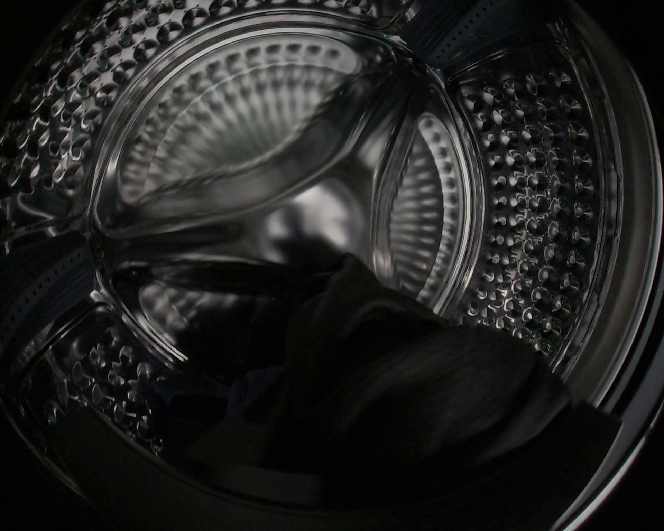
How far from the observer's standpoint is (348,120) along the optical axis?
12.5cm

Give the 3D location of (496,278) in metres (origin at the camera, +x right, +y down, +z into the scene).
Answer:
(0.249, 0.020, 0.211)

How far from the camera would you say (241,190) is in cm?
12.4

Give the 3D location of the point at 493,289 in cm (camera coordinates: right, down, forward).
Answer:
(24.4, 3.7, 21.3)

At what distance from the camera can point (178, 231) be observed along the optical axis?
11.9 centimetres

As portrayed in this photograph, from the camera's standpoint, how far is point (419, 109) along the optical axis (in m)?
0.147

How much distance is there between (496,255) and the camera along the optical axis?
0.705 feet

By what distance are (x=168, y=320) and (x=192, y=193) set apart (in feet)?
0.478

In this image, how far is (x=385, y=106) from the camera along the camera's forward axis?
0.127 m

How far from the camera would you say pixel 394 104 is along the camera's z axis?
0.130m

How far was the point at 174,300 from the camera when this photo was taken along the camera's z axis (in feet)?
0.493
